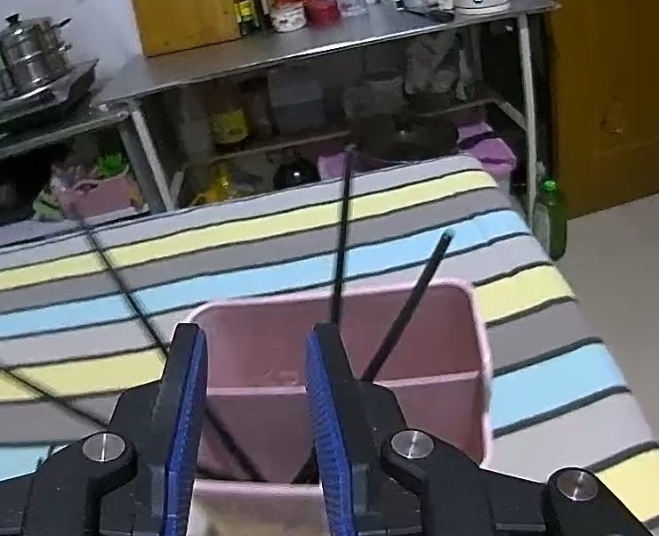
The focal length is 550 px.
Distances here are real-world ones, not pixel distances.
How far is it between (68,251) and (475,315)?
572 millimetres

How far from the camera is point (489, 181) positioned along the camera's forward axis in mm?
605

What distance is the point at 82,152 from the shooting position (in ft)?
4.200

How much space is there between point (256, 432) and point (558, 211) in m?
1.380

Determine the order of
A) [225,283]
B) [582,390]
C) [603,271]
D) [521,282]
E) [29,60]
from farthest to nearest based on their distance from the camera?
1. [603,271]
2. [29,60]
3. [225,283]
4. [521,282]
5. [582,390]

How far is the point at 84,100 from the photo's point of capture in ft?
4.234

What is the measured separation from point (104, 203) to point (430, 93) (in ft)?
3.120

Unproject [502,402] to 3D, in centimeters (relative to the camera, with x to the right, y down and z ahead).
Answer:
(11.9, 9.3, 35.7)

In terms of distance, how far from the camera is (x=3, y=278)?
0.621 m

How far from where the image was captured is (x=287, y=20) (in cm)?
137.0

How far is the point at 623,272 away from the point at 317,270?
1.206 meters

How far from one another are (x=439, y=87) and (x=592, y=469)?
1361 millimetres

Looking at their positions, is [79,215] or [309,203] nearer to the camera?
[309,203]

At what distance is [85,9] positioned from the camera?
55.77 inches

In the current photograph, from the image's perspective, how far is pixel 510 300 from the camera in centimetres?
43.8

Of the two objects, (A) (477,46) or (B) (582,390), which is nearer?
(B) (582,390)

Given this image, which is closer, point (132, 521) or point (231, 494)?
point (132, 521)

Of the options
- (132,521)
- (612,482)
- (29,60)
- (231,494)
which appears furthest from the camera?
(29,60)

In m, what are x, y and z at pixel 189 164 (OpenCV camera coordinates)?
(-0.410, -0.304, 1.564)

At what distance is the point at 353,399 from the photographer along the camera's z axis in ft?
0.320

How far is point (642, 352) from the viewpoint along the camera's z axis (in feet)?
3.842

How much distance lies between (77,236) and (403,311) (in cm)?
56.4

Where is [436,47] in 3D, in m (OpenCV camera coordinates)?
(0.309, -0.595, 1.412)
